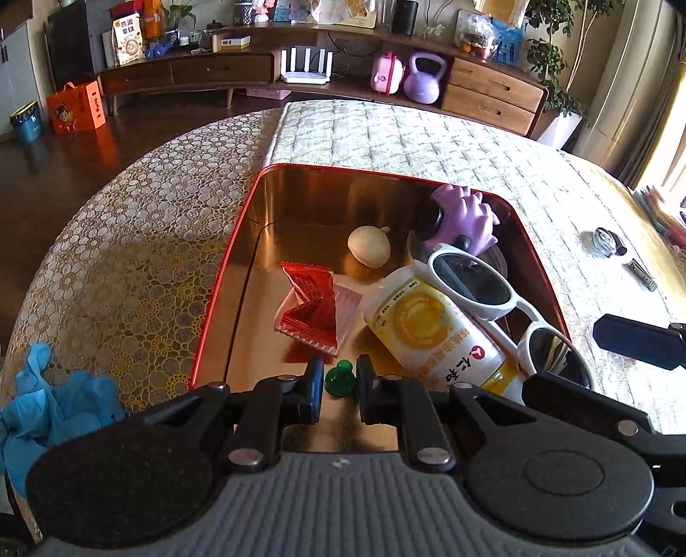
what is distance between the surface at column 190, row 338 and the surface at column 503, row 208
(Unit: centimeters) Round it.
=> 24 centimeters.
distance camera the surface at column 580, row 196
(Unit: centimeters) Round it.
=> 38 centimeters.
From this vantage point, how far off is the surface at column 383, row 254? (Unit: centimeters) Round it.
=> 22 centimeters.
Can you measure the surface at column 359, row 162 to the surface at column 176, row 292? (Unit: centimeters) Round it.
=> 23 centimeters.
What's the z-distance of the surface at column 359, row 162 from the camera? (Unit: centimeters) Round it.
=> 33 centimeters.
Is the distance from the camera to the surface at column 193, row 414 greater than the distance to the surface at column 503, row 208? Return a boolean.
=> False
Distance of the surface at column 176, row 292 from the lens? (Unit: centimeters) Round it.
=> 21 centimeters.
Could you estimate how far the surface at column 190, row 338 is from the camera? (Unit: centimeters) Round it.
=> 19 centimeters.
